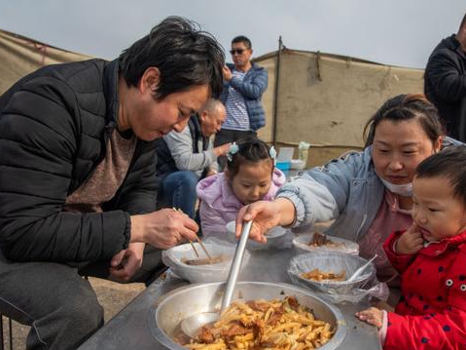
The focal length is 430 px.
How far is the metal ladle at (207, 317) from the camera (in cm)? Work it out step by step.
Edge pixels: (252, 223), (182, 332)
Actual span ≈ 39.1 cm
Span in pixels = √((252 - 182)² + (332 - 223)²) = 130 px
Depth = focal length · actual span / span in pixels = 430 · 39.1 / 130 = 129.3 cm
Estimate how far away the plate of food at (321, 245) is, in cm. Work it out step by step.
Edge pixels: (292, 240), (358, 245)
Actual span ≈ 31.7 cm
Span in pixels = √((358 - 292)² + (245 - 240)²) = 66 px
Depth = focal length · actual span / span in pixels = 430 · 31.7 / 66 = 206.5 cm
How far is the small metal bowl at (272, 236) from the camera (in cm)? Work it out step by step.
Edge pixels: (225, 232), (292, 239)
Actual span ≈ 31.5 cm
Span in pixels = √((292 - 225)² + (239 - 232)²) = 67 px
Depth = focal length · actual span / span in pixels = 430 · 31.5 / 67 = 202.2 cm
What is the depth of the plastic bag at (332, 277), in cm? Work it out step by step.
Edge pixels: (291, 281), (385, 284)
Actual span ≈ 34.5 cm
Span in pixels = √((385 - 291)² + (284 - 281)²) = 94 px
Depth = focal length · actual span / span in pixels = 430 · 34.5 / 94 = 157.8 cm
